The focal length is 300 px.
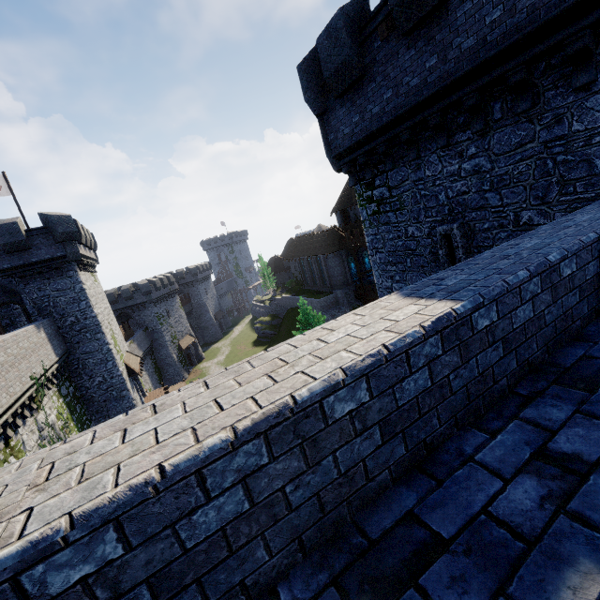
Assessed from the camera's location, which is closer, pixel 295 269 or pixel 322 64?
pixel 322 64

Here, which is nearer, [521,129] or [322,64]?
[521,129]

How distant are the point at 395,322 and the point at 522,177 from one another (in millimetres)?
7064

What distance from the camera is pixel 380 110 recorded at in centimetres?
917

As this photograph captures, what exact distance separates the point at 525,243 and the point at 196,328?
227 feet

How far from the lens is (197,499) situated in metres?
1.54

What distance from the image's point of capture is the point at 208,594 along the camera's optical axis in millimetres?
1604

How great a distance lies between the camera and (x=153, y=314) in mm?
46969

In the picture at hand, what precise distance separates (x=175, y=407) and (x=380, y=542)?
1567 millimetres

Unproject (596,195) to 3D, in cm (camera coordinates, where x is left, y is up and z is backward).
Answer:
(-599, 211, -606)

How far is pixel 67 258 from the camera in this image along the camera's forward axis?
21.3 m

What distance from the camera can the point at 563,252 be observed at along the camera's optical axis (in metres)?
3.17

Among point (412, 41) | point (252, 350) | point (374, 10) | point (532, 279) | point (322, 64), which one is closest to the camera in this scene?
point (532, 279)

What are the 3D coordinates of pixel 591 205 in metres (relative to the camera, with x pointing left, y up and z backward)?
(-5.09, 1.65, -5.24)

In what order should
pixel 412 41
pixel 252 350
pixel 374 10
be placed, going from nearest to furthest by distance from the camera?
pixel 412 41
pixel 374 10
pixel 252 350

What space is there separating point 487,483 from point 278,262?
6726 cm

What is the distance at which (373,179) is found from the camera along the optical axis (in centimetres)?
1096

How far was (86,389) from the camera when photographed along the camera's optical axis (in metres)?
22.7

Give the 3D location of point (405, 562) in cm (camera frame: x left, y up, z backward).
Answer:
(-61, -151, -173)

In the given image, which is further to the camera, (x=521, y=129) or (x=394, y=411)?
(x=521, y=129)

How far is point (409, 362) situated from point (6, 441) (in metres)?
17.0

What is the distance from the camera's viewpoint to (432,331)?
7.48ft

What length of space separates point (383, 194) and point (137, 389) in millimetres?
26861
